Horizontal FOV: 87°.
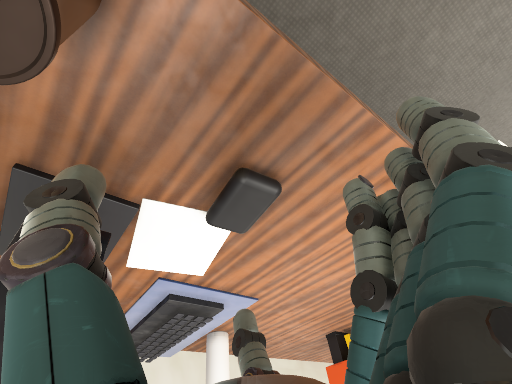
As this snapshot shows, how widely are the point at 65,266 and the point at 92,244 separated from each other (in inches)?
0.76

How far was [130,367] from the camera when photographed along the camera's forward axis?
0.279 ft

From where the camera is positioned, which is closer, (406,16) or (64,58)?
(64,58)

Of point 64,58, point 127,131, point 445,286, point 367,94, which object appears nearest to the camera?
point 445,286

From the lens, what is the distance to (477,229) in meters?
0.07

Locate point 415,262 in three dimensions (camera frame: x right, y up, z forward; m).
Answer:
(0.069, -0.030, 0.116)

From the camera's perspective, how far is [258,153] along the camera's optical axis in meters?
0.42

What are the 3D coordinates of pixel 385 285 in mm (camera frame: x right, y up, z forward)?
(80, -58, 168)

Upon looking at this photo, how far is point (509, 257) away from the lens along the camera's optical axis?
61 mm

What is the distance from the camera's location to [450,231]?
76 millimetres

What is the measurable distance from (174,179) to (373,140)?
327 millimetres

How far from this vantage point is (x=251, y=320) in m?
0.35

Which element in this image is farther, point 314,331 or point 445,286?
point 314,331

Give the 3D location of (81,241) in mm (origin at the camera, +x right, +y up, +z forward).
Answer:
(-78, -22, 121)

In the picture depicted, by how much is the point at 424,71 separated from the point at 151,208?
1247 millimetres

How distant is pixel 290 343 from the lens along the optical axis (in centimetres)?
119.6

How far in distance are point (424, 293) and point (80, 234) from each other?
13.6 cm

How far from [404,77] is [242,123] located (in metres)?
1.09

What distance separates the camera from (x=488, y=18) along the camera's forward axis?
102.4 cm

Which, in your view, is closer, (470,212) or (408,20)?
(470,212)

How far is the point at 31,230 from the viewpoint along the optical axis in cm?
13.2

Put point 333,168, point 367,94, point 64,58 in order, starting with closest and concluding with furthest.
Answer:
point 64,58, point 333,168, point 367,94

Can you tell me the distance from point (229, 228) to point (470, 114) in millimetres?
401
